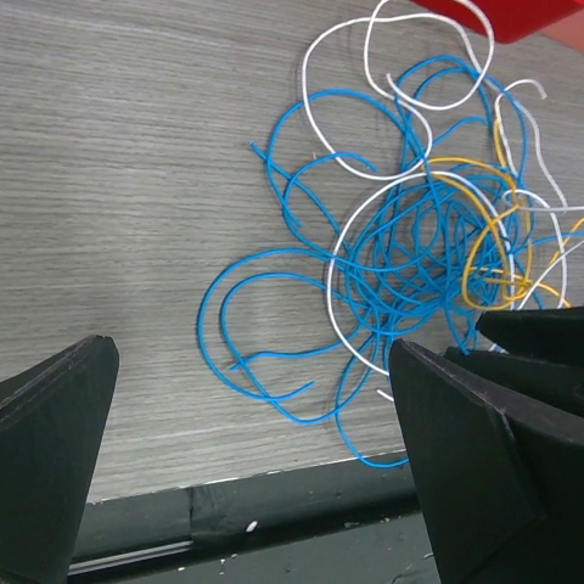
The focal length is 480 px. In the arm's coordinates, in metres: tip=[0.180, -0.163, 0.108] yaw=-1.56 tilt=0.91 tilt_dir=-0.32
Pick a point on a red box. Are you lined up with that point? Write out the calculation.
Red box: at (514, 18)
Spot straight below the gripper: (179, 325)
Gap right in the picture ≈ 0.189 m
Gap up in the picture ≈ 0.175 m
Picture right, in the arm's axes = (cos(yaw), sin(yaw)) = (cos(-1.56), sin(-1.56)) = (0.011, -1.000)
Picture up, in the arm's axes = (-sin(yaw), cos(yaw)) = (1.000, 0.011)
Move = gap right · picture right + gap up · picture up = 0.189 · (0.011, -1.000) + 0.175 · (1.000, 0.011) = (0.177, -0.187) m
New position = tip + move = (0.180, -0.163) + (0.177, -0.187) = (0.357, -0.350) m
Distance to move = √(0.177² + (-0.187)²) = 0.257 m
Lined up (within 0.02 m)? 0.257 ≥ 0.02, so no
